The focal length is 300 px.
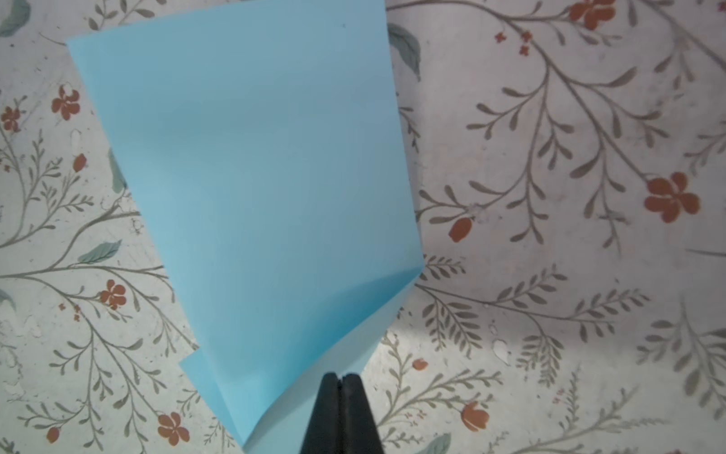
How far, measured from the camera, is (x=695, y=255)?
0.419 ft

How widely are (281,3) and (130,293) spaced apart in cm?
15.2

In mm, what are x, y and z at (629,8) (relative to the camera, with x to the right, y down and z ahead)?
(101, -78, 120)

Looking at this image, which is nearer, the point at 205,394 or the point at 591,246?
the point at 591,246

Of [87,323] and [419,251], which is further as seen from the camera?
[87,323]

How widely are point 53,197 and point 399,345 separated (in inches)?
7.63

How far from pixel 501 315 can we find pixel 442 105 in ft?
0.29

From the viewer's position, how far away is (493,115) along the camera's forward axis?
128mm

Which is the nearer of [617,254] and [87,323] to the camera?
[617,254]

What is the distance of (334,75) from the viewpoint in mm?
127

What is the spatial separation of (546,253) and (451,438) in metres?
0.09

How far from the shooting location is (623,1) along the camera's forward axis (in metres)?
0.12

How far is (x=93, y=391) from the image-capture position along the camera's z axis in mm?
160

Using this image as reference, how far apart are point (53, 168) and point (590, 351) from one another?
0.891 feet

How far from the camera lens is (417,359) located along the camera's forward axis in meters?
0.14

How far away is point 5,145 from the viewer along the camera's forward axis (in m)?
0.15

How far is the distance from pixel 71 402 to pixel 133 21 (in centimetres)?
19.5

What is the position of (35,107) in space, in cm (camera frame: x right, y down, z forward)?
(-17.2, -5.9, 14.7)

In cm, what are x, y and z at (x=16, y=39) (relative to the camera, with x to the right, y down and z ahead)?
(-18.0, -9.1, 14.4)

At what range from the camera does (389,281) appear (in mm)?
138

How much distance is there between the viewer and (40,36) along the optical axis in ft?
0.47
